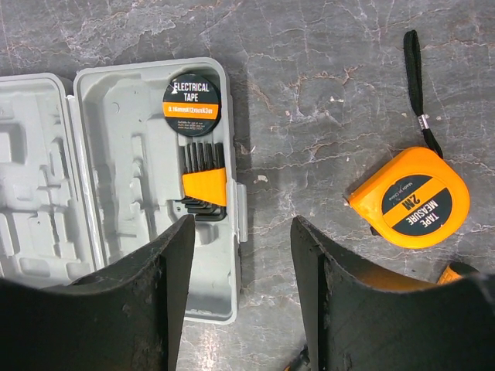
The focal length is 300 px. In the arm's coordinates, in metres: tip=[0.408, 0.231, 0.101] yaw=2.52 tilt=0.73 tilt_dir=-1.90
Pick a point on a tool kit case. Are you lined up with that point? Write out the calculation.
Tool kit case: pixel (93, 165)
Spot straight below the gripper: (270, 188)
Error right in the image ≈ -0.144 m
Error up in the image ≈ 0.017 m
Image right, in the arm's axes = (cos(yaw), sin(yaw)) = (cos(2.52), sin(2.52)) = (-0.813, 0.582)
Image up, in the arm's axes = (-sin(yaw), cos(yaw)) = (-0.582, -0.813)
Move = error right × image right + error up × image up = -0.144 × (-0.813, 0.582) + 0.017 × (-0.582, -0.813) = (0.107, -0.098) m
Goal = tip + move = (0.408, 0.231) + (0.107, -0.098) = (0.515, 0.133) m
Length of the move = √(0.107² + (-0.098)²) = 0.145 m
Lined up (within 0.02 m)? 0.145 ≥ 0.02, so no
